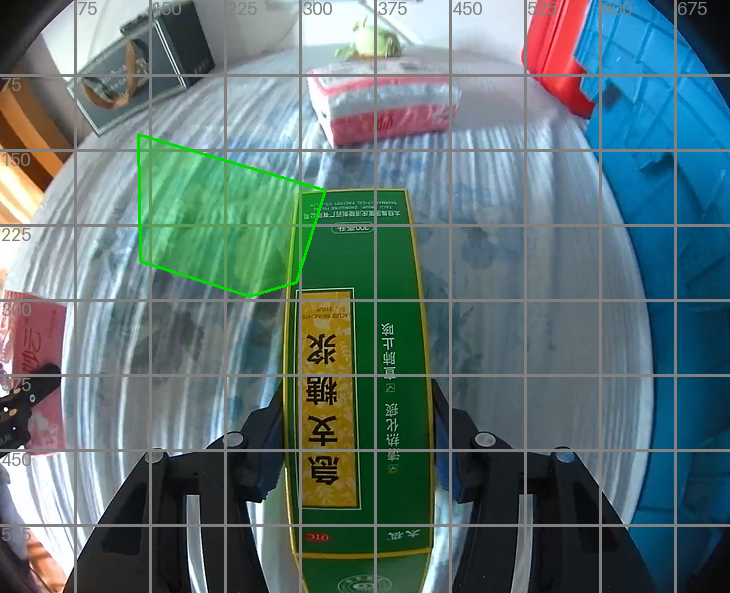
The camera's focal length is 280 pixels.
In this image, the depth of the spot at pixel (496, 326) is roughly 6.2 inches.
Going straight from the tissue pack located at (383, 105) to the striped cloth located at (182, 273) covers 7.8 inches.
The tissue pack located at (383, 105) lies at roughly 6.9 inches from the camera.
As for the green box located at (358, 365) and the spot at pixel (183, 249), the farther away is the spot at pixel (183, 249).
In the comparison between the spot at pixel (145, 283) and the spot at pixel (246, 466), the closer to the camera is the spot at pixel (246, 466).
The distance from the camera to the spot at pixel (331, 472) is 3.3 inches.
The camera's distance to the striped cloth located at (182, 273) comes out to 7.1 inches.
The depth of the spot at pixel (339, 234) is 4.5 inches.
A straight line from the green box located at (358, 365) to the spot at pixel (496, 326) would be 4.1 inches long.
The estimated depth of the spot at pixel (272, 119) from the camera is 9.3 inches.
